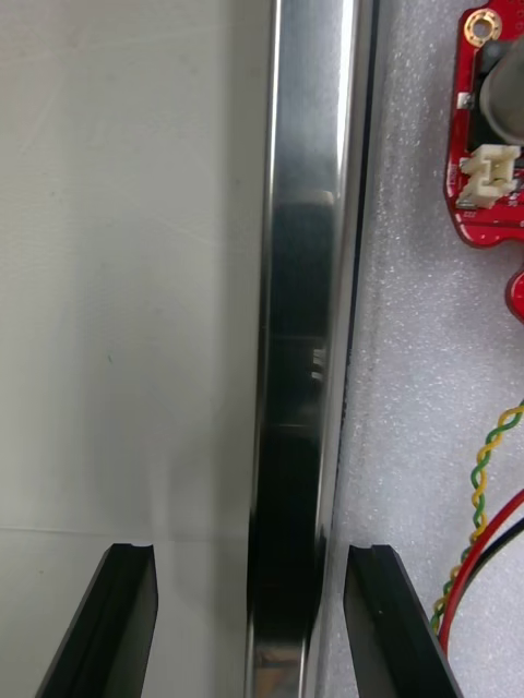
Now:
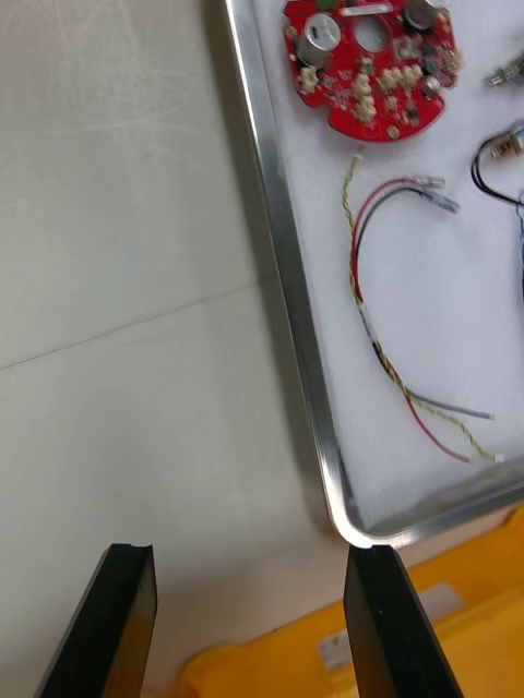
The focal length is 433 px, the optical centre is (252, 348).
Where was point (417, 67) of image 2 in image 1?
out of view
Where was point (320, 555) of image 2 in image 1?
out of view
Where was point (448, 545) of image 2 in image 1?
out of view
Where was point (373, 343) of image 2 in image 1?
out of view
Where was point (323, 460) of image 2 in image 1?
out of view
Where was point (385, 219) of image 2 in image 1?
out of view
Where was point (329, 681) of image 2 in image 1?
out of view
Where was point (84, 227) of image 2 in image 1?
out of view
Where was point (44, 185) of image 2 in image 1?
out of view
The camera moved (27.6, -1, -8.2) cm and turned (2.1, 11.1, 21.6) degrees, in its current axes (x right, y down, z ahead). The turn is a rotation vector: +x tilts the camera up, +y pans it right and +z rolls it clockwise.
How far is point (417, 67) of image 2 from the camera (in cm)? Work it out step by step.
Same point in image 1: out of view, so can't triangulate
Depth by eye ≈ 22.3 cm
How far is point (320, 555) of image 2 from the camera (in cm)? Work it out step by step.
Same point in image 1: out of view, so can't triangulate
Depth by eye ≈ 27.9 cm
